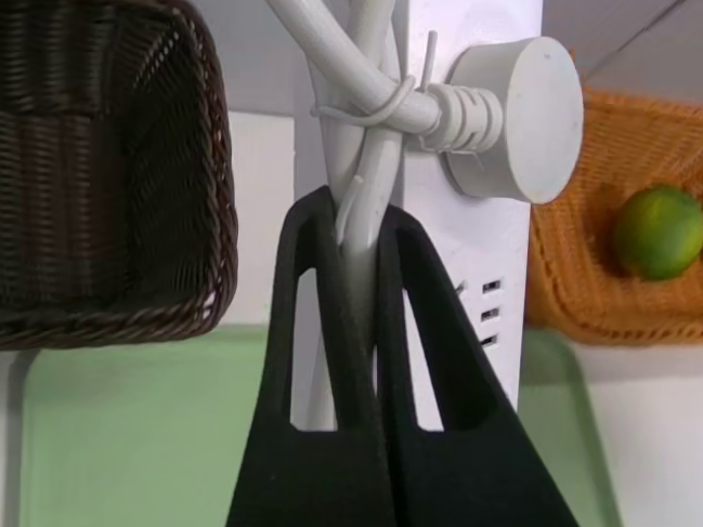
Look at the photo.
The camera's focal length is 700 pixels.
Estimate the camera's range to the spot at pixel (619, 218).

About 57.2 cm.

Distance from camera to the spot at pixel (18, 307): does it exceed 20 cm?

Yes.

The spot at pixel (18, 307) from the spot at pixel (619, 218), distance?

About 44.7 cm.

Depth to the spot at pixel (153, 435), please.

About 38.8 cm.

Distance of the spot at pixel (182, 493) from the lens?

About 38.4 cm.

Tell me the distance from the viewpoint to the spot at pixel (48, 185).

About 40.3 cm.

